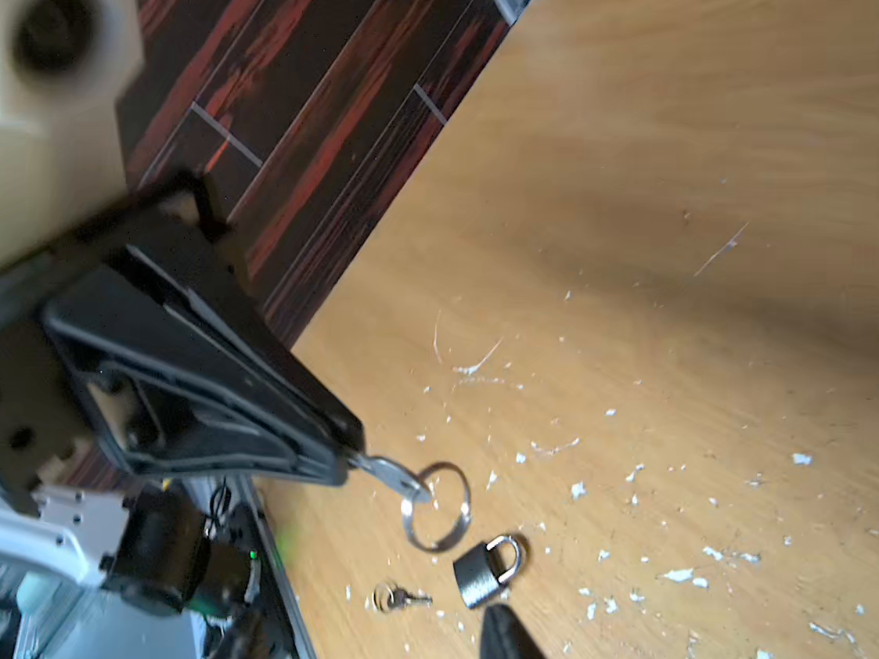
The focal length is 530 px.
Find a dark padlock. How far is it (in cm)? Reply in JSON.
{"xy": [484, 577], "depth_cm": 34.6}
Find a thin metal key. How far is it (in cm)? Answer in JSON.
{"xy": [389, 596], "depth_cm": 40.7}
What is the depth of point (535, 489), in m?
0.36
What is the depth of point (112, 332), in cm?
12.8
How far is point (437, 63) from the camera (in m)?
0.78
